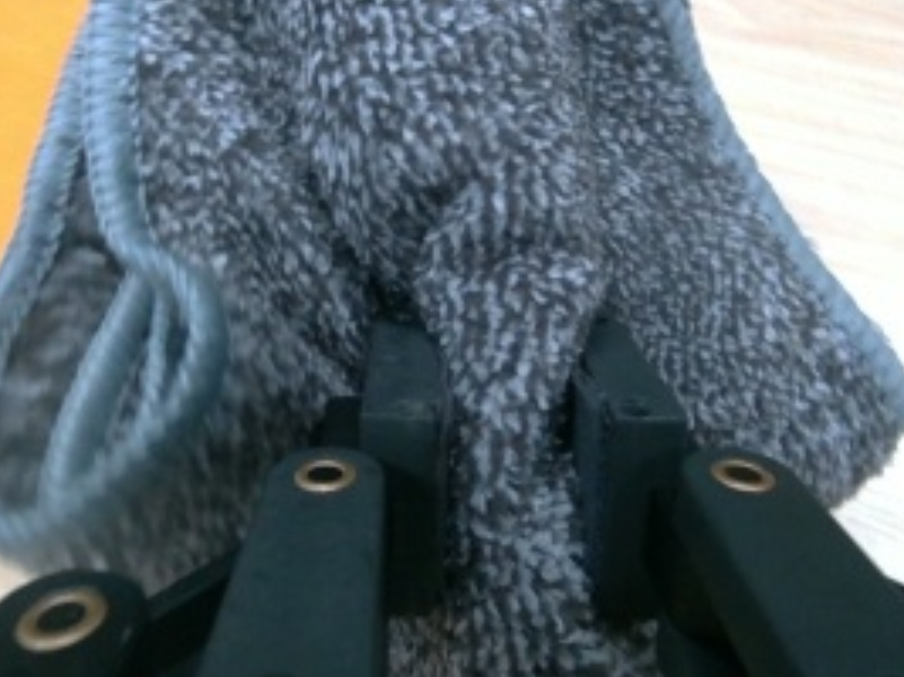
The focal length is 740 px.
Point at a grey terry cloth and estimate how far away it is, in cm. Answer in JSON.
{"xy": [387, 103], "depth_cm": 9.1}
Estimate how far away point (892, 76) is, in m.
0.222
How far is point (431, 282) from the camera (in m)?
0.091
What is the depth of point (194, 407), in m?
0.087
